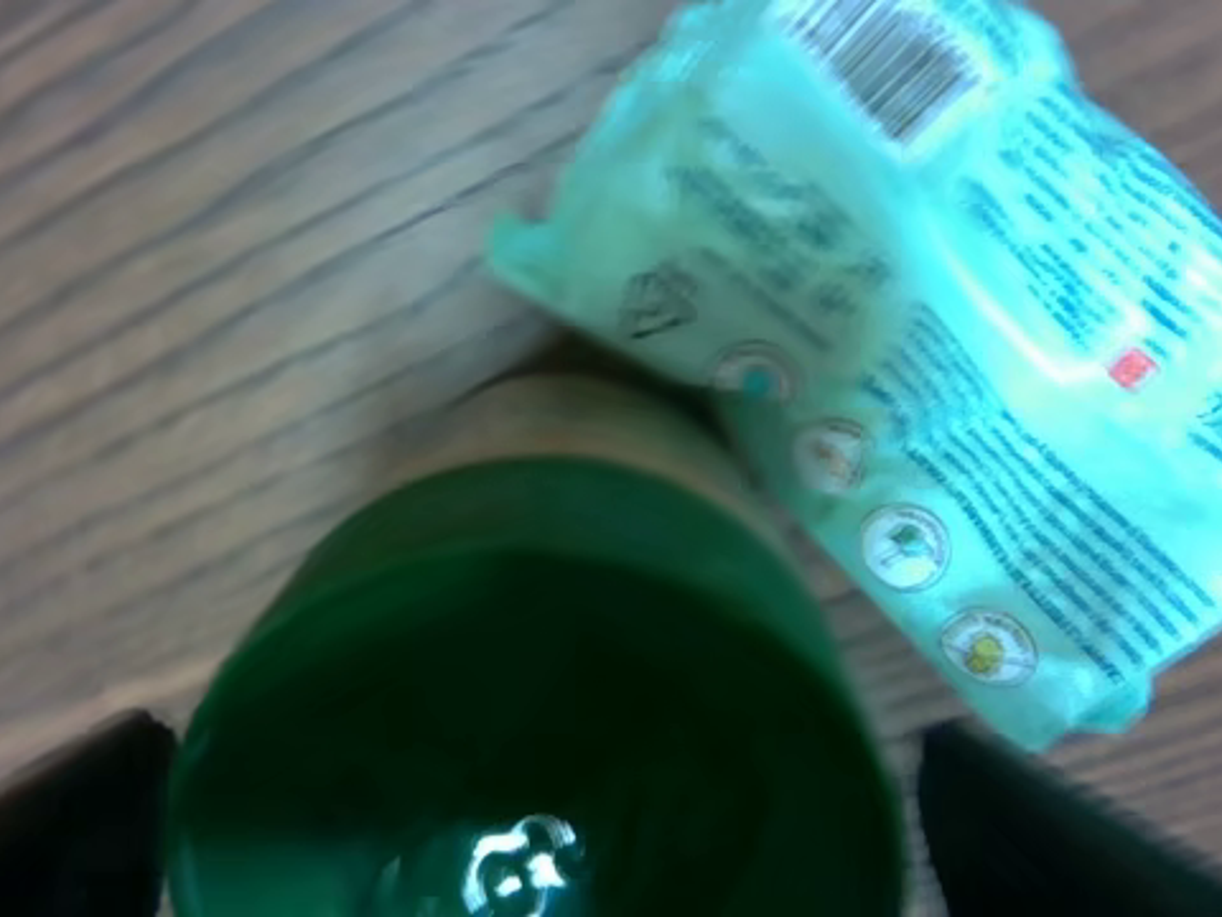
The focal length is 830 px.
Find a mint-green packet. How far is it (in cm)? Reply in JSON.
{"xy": [866, 230], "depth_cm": 11.2}
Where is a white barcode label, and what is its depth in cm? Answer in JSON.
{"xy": [894, 54], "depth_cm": 11.0}
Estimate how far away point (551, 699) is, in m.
0.07
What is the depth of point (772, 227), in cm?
11.3
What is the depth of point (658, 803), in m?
0.07
